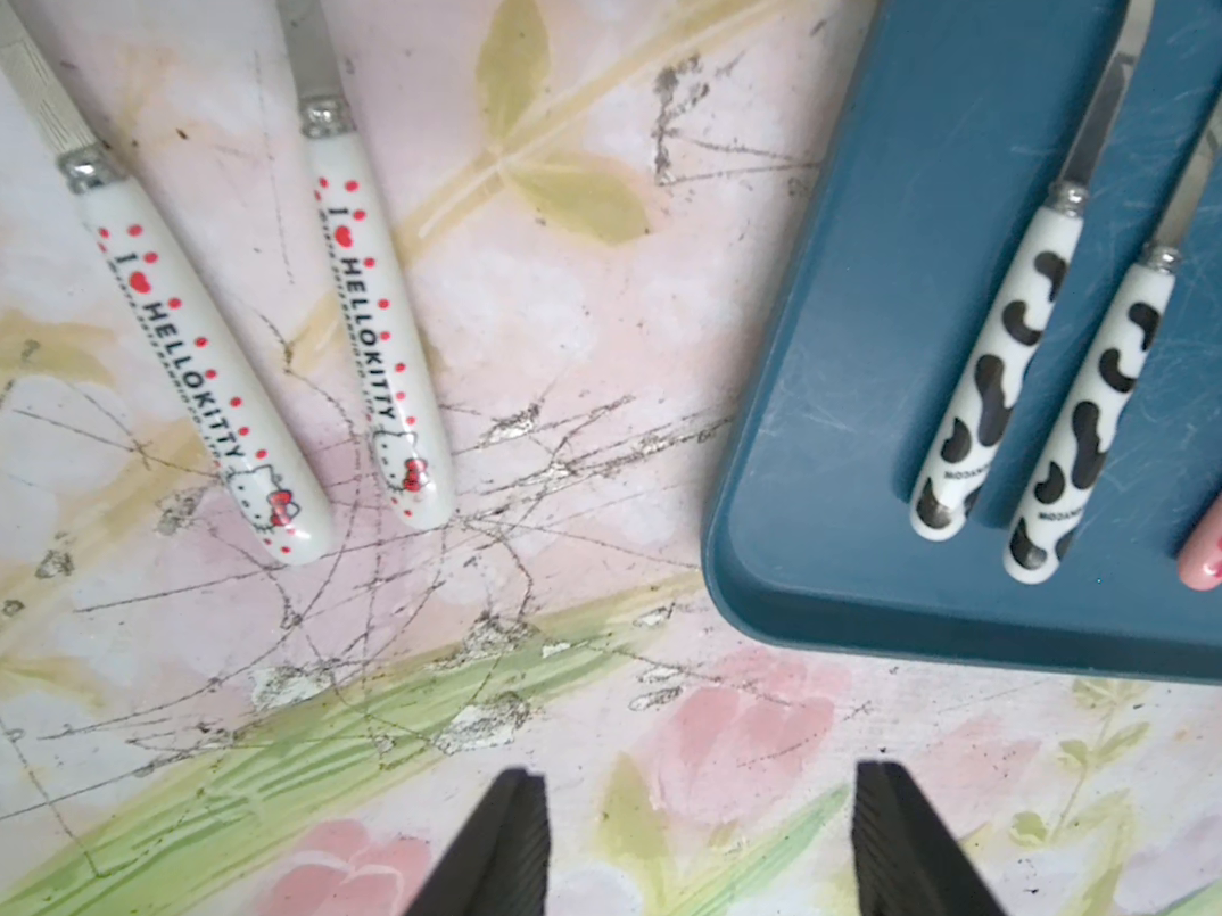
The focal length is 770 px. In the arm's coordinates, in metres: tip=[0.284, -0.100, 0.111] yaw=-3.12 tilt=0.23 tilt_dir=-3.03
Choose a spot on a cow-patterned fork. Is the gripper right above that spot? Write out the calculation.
Cow-patterned fork: at (995, 374)
Going straight down, the gripper lands at: (610, 420)
Error right in the picture ≈ 0.088 m
Error up in the picture ≈ 0.010 m
Picture right, in the arm's axes = (cos(yaw), sin(yaw)) = (cos(-3.12), sin(-3.12)) = (-1.000, -0.022)
Picture up, in the arm's axes = (-sin(yaw), cos(yaw)) = (0.022, -1.000)
Move = error right × picture right + error up × picture up = 0.088 × (-1.000, -0.022) + 0.010 × (0.022, -1.000) = (-0.088, -0.012) m
Goal = tip + move = (0.284, -0.100) + (-0.088, -0.012) = (0.196, -0.112) m
Distance to move = √((-0.088)² + (-0.012)²) = 0.089 m
Lined up (within 0.02 m)? 0.089 ≥ 0.02, so no
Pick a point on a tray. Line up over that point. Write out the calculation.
Tray: at (804, 444)
Going straight down, the gripper lands at: (610, 420)
Error right in the picture ≈ 0.048 m
Error up in the picture ≈ -0.010 m
Picture right, in the arm's axes = (cos(yaw), sin(yaw)) = (cos(-3.12), sin(-3.12)) = (-1.000, -0.022)
Picture up, in the arm's axes = (-sin(yaw), cos(yaw)) = (0.022, -1.000)
Move = error right × picture right + error up × picture up = 0.048 × (-1.000, -0.022) + (-0.010) × (0.022, -1.000) = (-0.048, 0.009) m
Goal = tip + move = (0.284, -0.100) + (-0.048, 0.009) = (0.236, -0.091) m
Distance to move = √((-0.048)² + 0.009²) = 0.049 m
Lined up to begin with (within 0.02 m)? 0.049 ≥ 0.02, so no
